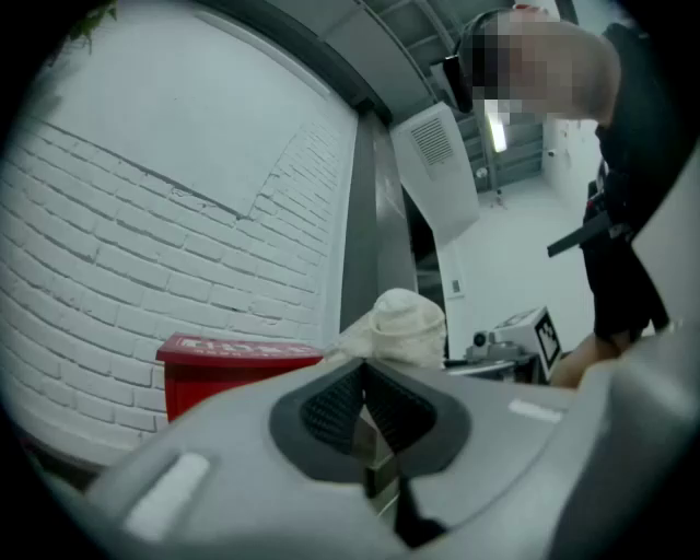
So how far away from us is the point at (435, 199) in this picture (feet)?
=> 7.5ft
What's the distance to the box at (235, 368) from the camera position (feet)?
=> 0.7ft
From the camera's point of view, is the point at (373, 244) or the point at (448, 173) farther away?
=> the point at (448, 173)
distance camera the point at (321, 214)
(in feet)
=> 2.6ft
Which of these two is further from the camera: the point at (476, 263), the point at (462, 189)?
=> the point at (476, 263)
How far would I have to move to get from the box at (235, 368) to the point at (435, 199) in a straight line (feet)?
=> 9.5ft
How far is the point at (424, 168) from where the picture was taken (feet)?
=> 6.1ft
